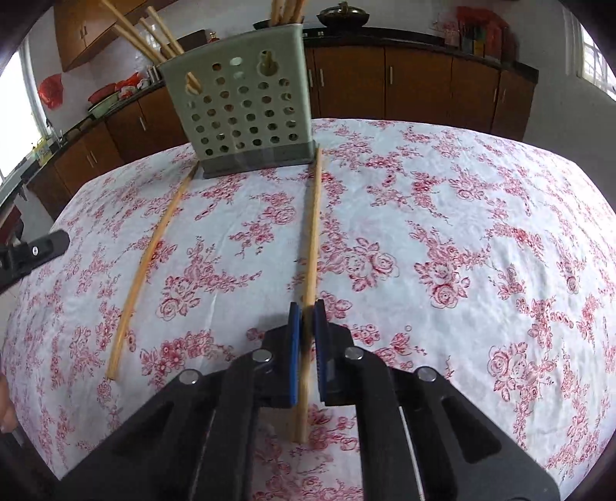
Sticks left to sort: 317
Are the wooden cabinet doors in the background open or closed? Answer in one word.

Closed

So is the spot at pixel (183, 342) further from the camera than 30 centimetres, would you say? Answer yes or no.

no

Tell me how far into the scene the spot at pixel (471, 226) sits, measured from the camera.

15.5 centimetres

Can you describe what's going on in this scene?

A black gripper reaches over a table with a white and red floral cover, with its jaws around a thin wooden stick. Another stick lies to the left, and a pale green perforated container at the back has more sticks poking out of it. Behind the table is a kitchen with brown cabinets and dark countertops.

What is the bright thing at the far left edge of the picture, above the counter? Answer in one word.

Window

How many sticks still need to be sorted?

There are 317 sticks left to sort.

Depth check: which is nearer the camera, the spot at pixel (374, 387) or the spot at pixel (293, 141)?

the spot at pixel (374, 387)

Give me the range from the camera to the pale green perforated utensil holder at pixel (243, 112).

18.4 centimetres

